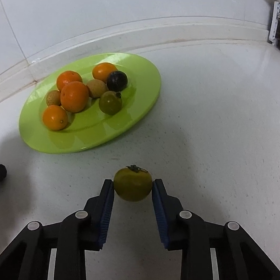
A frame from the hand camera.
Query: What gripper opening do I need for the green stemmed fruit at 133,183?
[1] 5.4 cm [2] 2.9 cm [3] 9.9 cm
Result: 2
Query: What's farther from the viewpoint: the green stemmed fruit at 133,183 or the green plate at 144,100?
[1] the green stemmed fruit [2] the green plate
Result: 2
